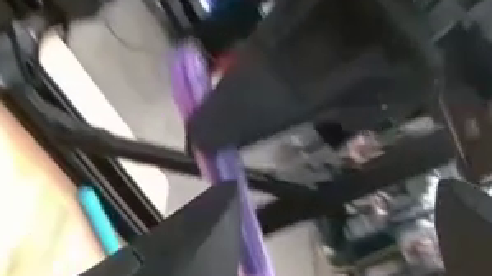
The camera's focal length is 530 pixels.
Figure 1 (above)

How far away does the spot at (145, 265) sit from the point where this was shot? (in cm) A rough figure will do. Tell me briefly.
Roughly 7 cm from the viewpoint.
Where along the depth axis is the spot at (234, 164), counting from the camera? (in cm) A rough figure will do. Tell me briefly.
17 cm, roughly.
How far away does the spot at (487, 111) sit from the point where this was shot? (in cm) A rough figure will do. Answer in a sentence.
Its depth is about 20 cm.
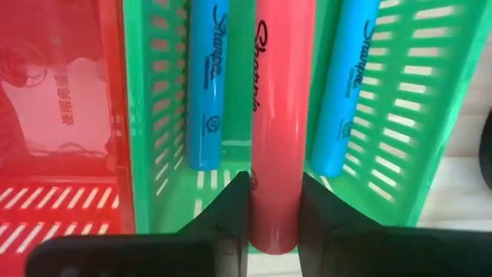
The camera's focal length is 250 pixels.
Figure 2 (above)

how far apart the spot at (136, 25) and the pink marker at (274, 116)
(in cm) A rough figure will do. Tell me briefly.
Close to 5 cm.
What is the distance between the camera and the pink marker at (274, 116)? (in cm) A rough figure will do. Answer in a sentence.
The camera is 8 cm from the pink marker at (274, 116).
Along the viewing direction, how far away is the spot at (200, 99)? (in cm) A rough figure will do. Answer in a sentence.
It's roughly 11 cm from the lens.
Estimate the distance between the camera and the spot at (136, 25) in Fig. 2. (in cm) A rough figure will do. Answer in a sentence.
It's roughly 7 cm from the lens.
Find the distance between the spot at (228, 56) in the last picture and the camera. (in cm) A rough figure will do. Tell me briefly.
Depth: 12 cm.
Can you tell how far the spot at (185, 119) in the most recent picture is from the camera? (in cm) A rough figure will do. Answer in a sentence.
The depth is 13 cm.
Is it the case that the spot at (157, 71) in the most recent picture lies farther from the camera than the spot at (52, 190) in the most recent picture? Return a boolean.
False
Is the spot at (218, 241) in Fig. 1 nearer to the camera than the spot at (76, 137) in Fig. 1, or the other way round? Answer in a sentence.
The spot at (218, 241) in Fig. 1 is in front.
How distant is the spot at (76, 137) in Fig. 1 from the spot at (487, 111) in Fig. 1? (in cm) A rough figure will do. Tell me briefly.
Roughly 49 cm in a straight line.
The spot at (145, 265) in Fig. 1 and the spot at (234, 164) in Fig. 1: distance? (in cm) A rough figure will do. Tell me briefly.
approx 10 cm
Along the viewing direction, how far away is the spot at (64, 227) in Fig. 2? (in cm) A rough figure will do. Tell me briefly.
Estimated at 11 cm.
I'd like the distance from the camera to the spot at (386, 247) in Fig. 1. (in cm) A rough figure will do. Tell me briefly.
598 cm or so.
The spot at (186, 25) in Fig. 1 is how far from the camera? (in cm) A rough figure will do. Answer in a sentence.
It's 420 cm away.
